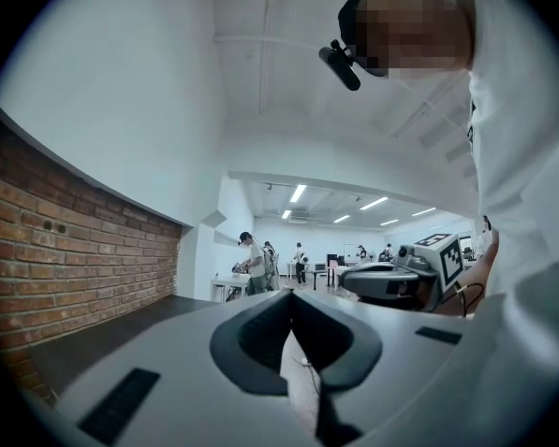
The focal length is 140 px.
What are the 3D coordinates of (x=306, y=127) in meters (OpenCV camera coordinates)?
(0.392, -1.438, 1.839)

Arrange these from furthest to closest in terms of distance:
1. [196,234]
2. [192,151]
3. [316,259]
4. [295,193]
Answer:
[316,259] > [295,193] > [196,234] > [192,151]

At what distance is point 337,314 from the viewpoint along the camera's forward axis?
0.062 meters

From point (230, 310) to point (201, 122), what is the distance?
1.645 meters

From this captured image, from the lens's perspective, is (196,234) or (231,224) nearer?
(196,234)

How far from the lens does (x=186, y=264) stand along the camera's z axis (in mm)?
1237

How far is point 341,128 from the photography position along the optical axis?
192.5cm

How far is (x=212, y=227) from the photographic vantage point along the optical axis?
165.0 cm

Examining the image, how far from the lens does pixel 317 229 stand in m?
5.033

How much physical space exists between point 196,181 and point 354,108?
8.350 ft

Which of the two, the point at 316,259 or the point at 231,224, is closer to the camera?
the point at 231,224

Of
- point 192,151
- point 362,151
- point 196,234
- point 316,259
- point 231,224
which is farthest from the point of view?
point 316,259

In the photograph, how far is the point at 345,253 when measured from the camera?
187.21 inches

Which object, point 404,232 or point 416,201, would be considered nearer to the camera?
point 416,201

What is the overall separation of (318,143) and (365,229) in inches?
168.60

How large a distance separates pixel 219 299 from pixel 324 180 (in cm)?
275.9

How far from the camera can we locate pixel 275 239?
16.163 ft

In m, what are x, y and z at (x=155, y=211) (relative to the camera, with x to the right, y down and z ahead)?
(-0.818, -0.072, 0.776)

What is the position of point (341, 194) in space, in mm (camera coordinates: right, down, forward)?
(1912, -886, 4096)

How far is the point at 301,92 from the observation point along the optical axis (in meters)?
1.557

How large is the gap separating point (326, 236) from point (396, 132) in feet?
12.589

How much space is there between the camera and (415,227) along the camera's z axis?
3886mm

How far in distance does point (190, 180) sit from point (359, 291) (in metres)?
1.434
